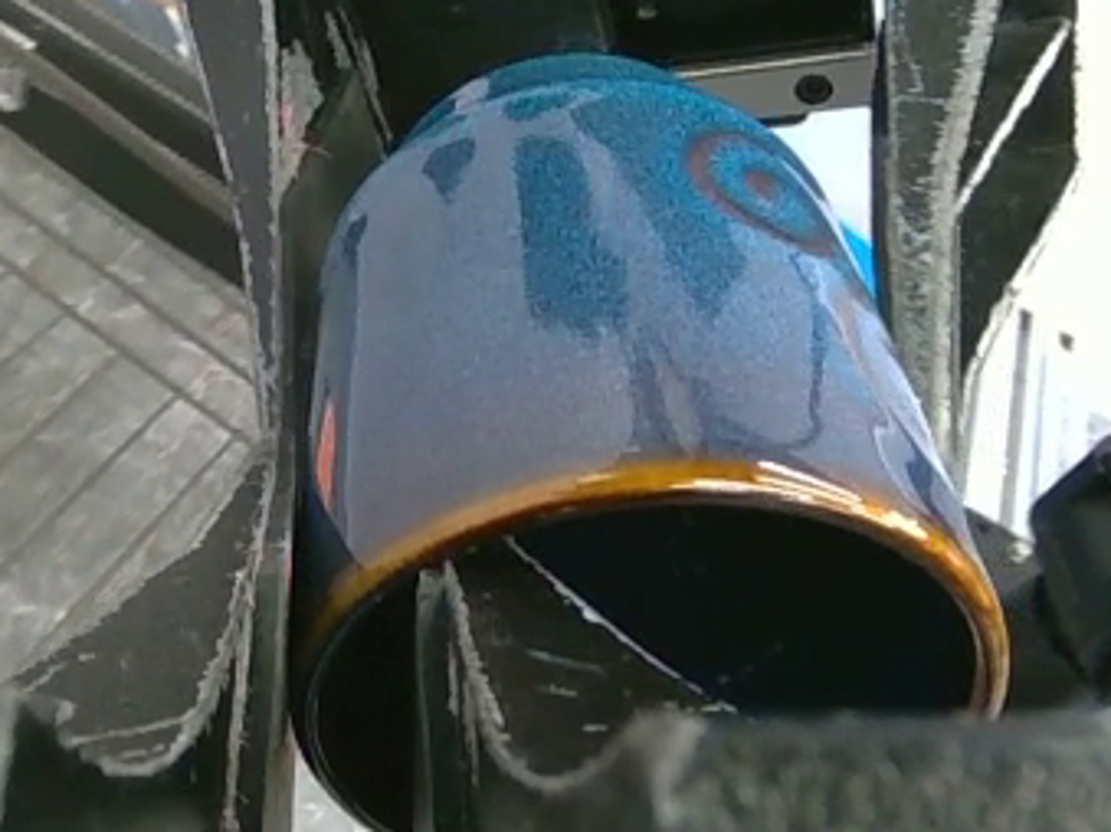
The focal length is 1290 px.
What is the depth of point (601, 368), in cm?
10.7
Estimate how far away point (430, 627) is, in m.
0.09
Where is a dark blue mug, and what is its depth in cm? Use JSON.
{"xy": [604, 352], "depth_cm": 10.9}
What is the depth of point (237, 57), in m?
0.19
